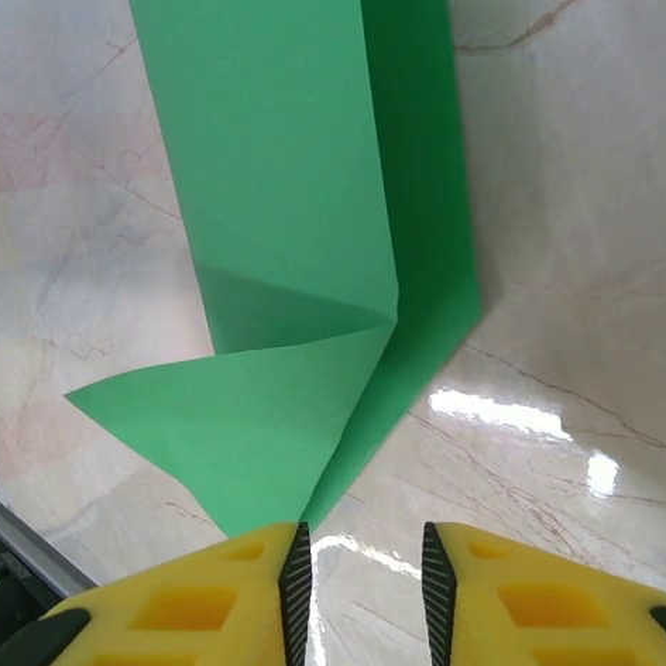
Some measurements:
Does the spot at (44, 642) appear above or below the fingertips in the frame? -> Below.
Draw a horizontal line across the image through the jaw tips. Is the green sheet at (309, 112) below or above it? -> Above.
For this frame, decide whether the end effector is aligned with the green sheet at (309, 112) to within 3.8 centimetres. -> Nope.
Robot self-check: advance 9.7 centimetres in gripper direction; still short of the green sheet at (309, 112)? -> Nope.
